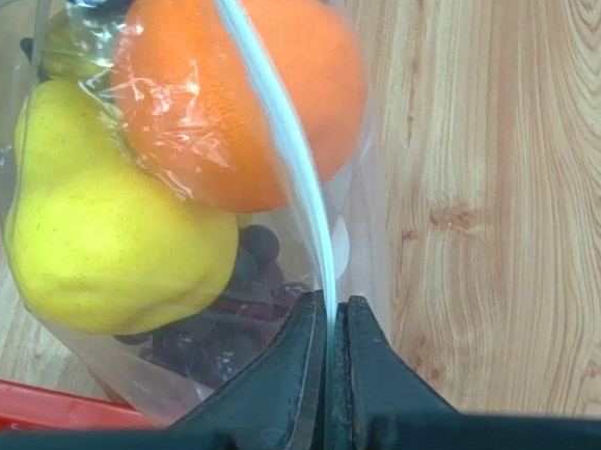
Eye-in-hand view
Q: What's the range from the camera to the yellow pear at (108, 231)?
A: Roughly 17.8cm.
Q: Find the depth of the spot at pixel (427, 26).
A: Roughly 43.6cm.
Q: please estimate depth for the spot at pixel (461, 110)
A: Roughly 41.6cm.
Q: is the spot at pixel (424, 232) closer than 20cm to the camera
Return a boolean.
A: False
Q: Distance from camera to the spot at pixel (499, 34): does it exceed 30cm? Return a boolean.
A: True
